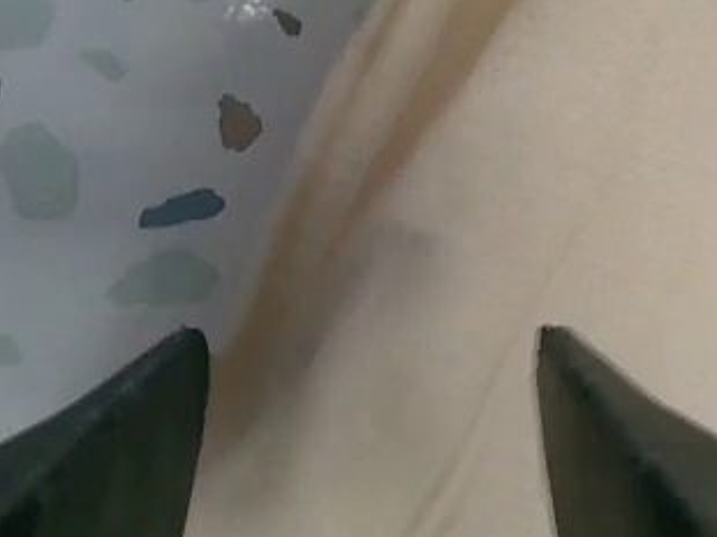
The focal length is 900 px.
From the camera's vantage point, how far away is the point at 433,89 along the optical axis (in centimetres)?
18.0

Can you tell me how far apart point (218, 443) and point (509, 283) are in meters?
0.071

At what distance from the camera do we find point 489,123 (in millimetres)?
185

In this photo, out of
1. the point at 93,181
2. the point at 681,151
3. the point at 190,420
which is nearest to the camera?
the point at 190,420

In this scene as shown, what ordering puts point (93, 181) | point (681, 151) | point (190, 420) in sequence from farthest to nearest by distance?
point (681, 151)
point (93, 181)
point (190, 420)

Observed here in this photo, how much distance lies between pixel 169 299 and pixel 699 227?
11.9 centimetres

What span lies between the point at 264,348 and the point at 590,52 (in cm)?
9.2

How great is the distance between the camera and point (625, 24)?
185 mm

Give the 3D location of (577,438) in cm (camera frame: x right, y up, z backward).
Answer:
(2.7, -2.1, -11.2)

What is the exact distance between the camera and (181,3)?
16.5 centimetres

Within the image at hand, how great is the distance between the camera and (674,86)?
19.2 cm

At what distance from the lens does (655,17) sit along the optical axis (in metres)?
0.186

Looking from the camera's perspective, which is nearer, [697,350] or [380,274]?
[380,274]

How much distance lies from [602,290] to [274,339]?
7.5 cm

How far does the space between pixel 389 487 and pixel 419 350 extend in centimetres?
3.3

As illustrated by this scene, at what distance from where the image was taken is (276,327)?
0.189m

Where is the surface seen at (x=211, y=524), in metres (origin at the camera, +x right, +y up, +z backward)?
(-0.031, -0.054, -0.200)

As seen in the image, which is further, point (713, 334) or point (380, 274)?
point (713, 334)

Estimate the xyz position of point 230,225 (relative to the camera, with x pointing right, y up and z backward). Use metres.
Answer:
(-0.025, 0.009, -0.180)

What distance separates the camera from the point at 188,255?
7.11 inches

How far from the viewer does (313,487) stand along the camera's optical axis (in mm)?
203

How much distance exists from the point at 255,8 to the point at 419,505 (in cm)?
11.7

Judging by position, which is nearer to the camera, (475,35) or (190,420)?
(190,420)
